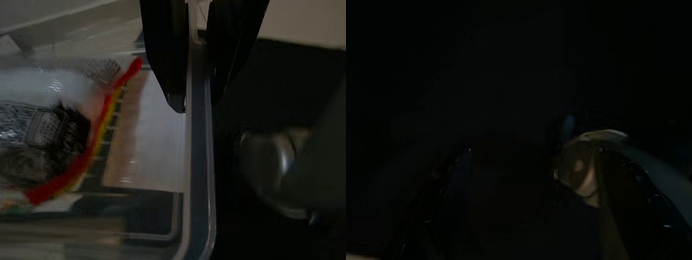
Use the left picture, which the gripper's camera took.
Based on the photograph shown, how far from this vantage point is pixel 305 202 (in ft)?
0.85

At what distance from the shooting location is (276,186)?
0.29 meters

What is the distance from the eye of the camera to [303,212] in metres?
0.27

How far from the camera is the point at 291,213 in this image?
272 mm

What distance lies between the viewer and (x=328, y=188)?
235 mm

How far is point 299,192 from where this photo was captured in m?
0.26

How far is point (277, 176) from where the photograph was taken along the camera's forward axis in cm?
28.6

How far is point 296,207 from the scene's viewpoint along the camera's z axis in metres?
0.27
